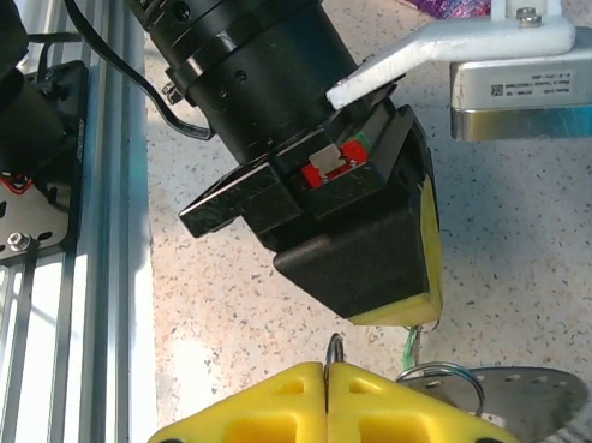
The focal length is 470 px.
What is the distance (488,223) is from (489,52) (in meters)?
0.181

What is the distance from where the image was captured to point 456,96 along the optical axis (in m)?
0.129

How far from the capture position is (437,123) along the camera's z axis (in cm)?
32.9

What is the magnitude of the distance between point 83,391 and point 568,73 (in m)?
0.293

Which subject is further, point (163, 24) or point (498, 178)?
point (498, 178)

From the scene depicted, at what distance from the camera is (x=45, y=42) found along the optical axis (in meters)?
0.472

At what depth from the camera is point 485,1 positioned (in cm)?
34.7

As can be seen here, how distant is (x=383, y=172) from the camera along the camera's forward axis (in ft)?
0.421

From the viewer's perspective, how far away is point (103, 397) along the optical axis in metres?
0.282

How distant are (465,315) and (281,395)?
205mm

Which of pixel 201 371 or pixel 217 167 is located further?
pixel 217 167

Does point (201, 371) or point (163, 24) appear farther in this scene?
point (201, 371)

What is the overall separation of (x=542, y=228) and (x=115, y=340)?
270 millimetres

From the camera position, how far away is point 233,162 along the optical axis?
34.8 centimetres

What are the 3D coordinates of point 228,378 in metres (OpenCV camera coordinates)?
(-0.038, 0.089, 0.268)

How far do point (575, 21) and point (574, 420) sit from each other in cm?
29.9

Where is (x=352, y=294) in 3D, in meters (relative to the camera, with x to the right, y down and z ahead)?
(0.021, 0.027, 0.176)

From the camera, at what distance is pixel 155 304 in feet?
0.991

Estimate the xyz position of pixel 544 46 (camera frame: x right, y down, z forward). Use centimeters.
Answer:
(6.4, -4.5, 11.5)

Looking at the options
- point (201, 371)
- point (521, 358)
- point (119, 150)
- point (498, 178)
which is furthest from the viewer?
point (119, 150)

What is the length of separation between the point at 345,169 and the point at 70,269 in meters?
0.266

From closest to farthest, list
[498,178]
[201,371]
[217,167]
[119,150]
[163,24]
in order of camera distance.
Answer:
[163,24] < [201,371] < [498,178] < [217,167] < [119,150]

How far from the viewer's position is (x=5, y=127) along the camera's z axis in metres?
0.326
